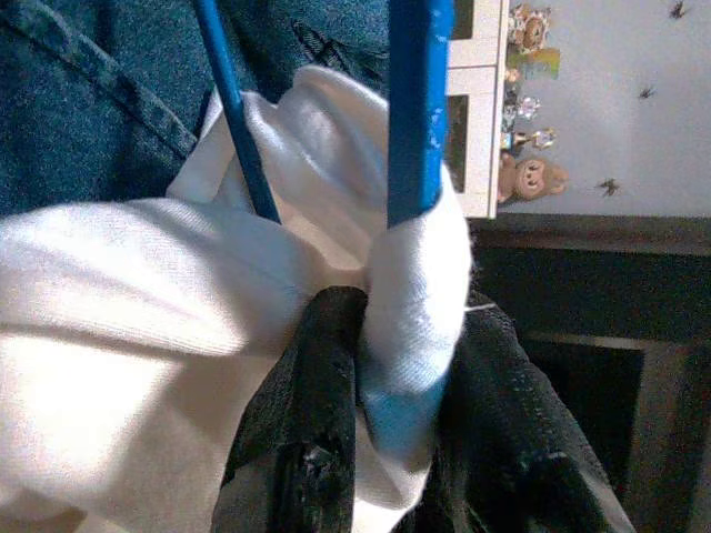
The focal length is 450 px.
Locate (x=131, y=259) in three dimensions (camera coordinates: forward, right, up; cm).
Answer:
(8.3, -4.1, 0.0)

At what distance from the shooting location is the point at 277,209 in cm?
11.1

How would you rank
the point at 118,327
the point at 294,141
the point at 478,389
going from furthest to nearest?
1. the point at 294,141
2. the point at 118,327
3. the point at 478,389

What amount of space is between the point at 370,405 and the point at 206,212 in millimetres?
55

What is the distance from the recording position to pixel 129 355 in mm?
85

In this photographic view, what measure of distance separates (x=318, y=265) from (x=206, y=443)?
4.3 cm

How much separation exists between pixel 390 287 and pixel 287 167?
5.3 centimetres

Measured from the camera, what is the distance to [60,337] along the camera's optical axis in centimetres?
8.1

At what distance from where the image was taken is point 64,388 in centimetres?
8.2

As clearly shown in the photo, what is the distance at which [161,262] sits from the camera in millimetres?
85

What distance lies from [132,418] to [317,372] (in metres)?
0.047

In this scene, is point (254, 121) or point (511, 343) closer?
point (511, 343)

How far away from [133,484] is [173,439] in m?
0.010

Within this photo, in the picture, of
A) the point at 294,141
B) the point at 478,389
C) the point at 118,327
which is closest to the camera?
the point at 478,389

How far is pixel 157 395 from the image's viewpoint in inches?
3.48

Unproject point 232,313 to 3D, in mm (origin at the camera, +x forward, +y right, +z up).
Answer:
(89, -24, -10)

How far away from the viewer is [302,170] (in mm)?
106

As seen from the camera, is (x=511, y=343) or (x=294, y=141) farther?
(x=294, y=141)

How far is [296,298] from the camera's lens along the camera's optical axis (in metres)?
0.093

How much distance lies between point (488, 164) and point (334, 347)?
1.143 m

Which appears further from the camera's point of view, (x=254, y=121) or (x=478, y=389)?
(x=254, y=121)

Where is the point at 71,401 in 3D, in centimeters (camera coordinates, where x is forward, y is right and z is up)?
(8.3, -5.2, -2.6)

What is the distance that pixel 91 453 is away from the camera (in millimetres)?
84
